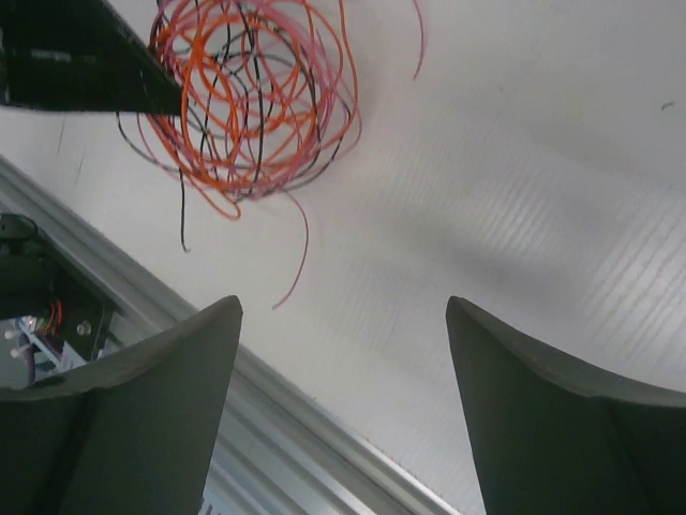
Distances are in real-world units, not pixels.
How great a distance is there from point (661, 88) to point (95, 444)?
0.255 meters

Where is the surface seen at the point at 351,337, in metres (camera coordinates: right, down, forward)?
(0.000, 0.053, 0.276)

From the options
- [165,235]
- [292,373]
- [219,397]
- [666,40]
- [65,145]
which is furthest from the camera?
[65,145]

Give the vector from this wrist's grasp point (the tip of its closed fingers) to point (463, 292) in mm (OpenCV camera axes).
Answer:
(66, 3, 93)

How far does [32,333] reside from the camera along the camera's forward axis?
1.484ft

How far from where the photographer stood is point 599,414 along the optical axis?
2.39 inches

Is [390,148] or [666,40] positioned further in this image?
[390,148]

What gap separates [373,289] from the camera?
267 millimetres

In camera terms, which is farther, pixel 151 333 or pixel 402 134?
pixel 151 333

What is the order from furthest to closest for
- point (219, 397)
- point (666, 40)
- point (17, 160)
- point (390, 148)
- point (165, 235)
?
1. point (17, 160)
2. point (165, 235)
3. point (390, 148)
4. point (666, 40)
5. point (219, 397)

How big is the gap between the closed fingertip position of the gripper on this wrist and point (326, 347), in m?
0.144

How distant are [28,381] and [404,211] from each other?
0.476 m

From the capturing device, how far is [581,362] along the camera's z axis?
0.296ft

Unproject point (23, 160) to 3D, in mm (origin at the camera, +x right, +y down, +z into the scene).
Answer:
(-352, -102, 439)

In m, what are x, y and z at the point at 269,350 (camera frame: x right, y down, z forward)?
(-0.061, 0.069, 0.307)

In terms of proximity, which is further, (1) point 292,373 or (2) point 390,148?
(1) point 292,373

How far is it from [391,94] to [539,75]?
0.269 ft

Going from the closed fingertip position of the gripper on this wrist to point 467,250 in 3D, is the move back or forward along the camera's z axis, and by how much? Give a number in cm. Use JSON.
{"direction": "forward", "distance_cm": 9.1}

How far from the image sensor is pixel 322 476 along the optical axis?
29.3 centimetres

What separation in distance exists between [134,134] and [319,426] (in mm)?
285

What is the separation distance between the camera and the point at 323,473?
292 mm

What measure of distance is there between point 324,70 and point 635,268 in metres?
0.212

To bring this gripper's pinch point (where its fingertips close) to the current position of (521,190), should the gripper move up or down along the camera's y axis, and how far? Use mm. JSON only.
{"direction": "up", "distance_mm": 53}

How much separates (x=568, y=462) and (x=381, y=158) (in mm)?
214

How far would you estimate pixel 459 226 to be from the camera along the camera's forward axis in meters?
0.242

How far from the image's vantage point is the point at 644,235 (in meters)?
0.204

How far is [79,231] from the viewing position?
402 millimetres
